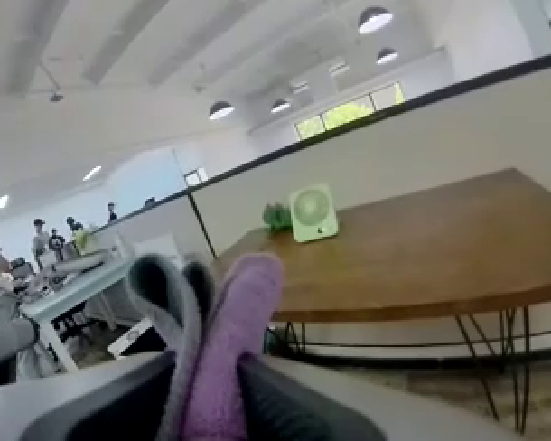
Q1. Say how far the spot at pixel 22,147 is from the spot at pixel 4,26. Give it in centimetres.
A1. 187 centimetres

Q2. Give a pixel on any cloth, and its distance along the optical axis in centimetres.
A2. 214,353, 9 centimetres

